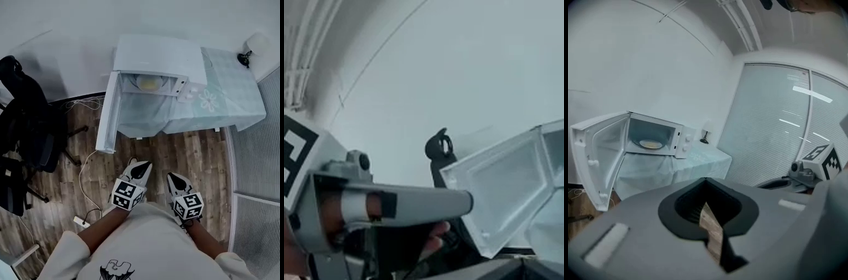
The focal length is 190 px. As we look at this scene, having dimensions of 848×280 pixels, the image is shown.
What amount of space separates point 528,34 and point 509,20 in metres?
0.145

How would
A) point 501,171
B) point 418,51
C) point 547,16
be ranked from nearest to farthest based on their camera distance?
point 501,171 → point 547,16 → point 418,51

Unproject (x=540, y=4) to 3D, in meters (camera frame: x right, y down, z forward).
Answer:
(0.502, -0.736, 0.757)

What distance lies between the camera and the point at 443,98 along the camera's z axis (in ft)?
4.437

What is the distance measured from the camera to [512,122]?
99.2cm

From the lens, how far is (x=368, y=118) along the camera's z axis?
2227 mm

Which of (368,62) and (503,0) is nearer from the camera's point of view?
(503,0)

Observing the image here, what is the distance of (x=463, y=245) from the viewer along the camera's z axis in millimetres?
889

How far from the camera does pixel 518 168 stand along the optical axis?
47.6cm

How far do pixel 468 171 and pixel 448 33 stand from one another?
3.723 ft

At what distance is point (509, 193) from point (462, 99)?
34.80 inches

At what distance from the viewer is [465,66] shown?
117.0 centimetres

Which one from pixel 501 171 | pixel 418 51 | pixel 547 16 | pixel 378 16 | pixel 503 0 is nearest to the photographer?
pixel 501 171

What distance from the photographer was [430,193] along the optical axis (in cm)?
15.9

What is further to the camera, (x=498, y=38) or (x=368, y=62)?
(x=368, y=62)

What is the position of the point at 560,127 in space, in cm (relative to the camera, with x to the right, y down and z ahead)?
(38.2, -5.0, 44.9)

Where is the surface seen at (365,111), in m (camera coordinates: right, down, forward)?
(-0.630, -0.299, 2.240)

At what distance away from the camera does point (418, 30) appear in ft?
4.737

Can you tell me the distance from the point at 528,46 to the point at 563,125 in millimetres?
620

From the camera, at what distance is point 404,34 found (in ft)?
5.133

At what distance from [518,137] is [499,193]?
0.176m

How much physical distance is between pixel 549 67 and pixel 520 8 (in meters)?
0.383

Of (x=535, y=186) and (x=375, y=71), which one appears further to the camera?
(x=375, y=71)
